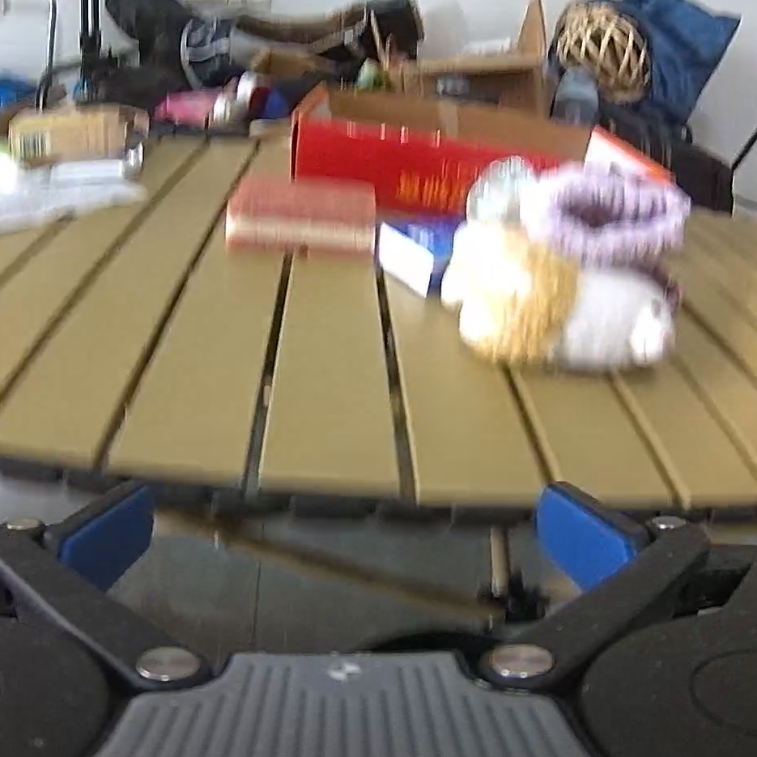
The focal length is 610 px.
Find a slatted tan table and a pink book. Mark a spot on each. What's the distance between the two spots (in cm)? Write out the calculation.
Slatted tan table: at (191, 366), depth ≈ 28.3 cm
Pink book: at (304, 216), depth ≈ 39.3 cm
Difference in the image plane ≈ 10.4 cm
Depth difference = 39.3 - 28.3 = 11.0 cm
Distance = sqrt(difference in the image plane^2 + depth difference^2) = sqrt(10.4^2 + 11.0^2) = 15.1 cm
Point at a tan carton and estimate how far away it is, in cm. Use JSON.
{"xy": [70, 131], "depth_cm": 56.0}
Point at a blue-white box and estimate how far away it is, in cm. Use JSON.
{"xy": [418, 253], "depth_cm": 36.7}
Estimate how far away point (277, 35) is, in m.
1.036
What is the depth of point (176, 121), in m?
0.787
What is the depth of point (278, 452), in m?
0.238
